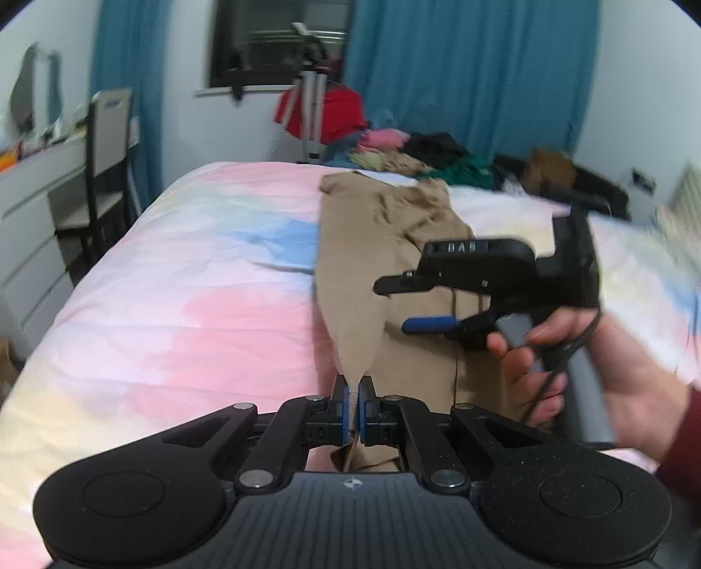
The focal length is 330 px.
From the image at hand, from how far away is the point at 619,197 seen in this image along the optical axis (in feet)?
4.176

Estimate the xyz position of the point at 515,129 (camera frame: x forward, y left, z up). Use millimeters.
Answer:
(1609, -996, 1085)

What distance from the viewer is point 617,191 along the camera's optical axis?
1.281 metres

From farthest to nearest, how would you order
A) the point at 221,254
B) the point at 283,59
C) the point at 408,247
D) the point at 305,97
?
the point at 283,59
the point at 305,97
the point at 408,247
the point at 221,254

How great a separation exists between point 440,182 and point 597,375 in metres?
0.548

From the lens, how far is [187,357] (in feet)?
0.869

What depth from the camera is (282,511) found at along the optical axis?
5.1 centimetres

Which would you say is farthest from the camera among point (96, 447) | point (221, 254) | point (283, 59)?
point (283, 59)

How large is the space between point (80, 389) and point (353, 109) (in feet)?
4.798

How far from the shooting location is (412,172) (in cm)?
134.7

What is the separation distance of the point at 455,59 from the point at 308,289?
1.784 metres

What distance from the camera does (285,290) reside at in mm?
375

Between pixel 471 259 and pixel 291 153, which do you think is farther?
pixel 291 153

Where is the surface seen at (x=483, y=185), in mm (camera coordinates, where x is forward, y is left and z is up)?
(1304, -580, 535)

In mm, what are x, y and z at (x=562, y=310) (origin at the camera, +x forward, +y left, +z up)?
(212, -160, -4)

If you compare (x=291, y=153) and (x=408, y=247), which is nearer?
(x=408, y=247)

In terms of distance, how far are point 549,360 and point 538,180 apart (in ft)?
5.948

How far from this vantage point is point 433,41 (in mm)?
1288

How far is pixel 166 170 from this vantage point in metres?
1.611

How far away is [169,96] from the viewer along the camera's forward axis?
1.360m

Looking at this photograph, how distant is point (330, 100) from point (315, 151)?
0.253 meters

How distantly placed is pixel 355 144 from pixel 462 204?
97.7cm

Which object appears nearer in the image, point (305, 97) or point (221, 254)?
point (221, 254)
